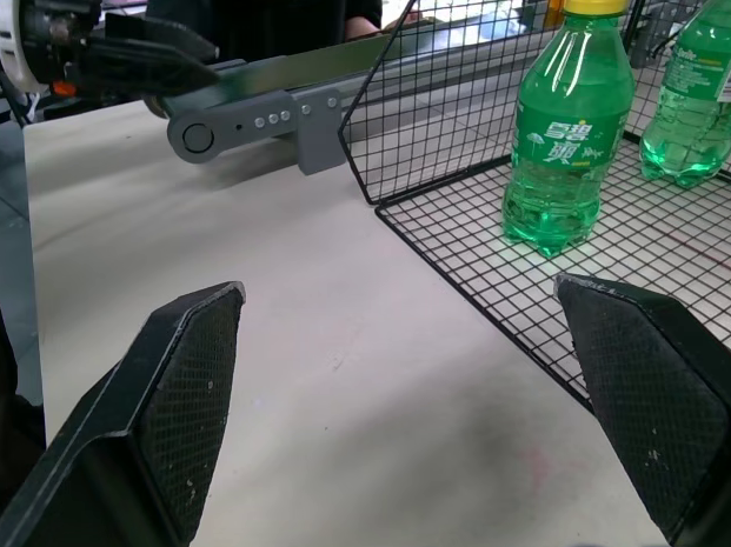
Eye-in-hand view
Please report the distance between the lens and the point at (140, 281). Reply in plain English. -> The point at (140, 281) is at a depth of 12.0 inches.
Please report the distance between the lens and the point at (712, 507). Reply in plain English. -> The point at (712, 507) is at a depth of 2.4 inches.
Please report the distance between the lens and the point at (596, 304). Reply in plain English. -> The point at (596, 304) is at a depth of 3.5 inches.
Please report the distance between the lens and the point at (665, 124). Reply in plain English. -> The point at (665, 124) is at a depth of 13.6 inches.
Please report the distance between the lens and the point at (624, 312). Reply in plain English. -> The point at (624, 312) is at a depth of 3.1 inches.
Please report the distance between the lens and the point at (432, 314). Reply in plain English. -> The point at (432, 314) is at a depth of 10.8 inches.
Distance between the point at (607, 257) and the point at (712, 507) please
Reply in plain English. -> The distance of the point at (607, 257) from the point at (712, 507) is about 10.8 inches.
